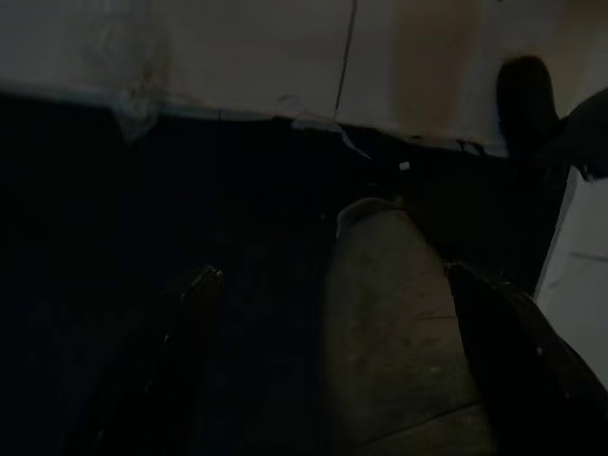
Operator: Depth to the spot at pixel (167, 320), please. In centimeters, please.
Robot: Around 7.7 cm.
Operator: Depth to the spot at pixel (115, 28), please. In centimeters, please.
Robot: Around 51.6 cm.
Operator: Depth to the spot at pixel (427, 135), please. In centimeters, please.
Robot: Around 57.8 cm.
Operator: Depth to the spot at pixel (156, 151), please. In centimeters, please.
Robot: Around 56.4 cm.
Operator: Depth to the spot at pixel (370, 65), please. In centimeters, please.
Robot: Around 54.7 cm.
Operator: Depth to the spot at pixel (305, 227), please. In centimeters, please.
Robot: Around 59.9 cm.
